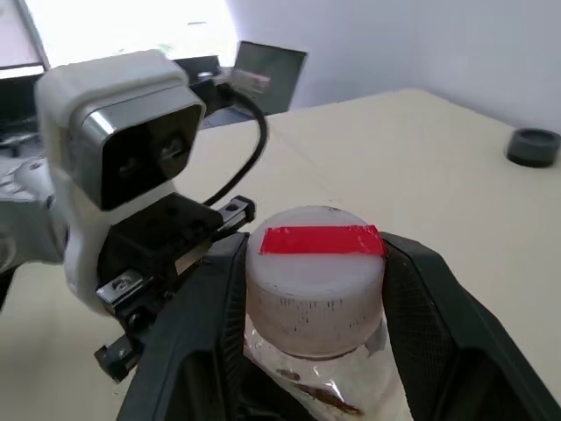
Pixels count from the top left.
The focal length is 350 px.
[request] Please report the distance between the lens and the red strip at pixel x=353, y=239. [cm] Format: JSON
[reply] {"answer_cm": 9.1}
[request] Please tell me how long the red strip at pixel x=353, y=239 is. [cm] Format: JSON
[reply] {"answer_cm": 3.1}
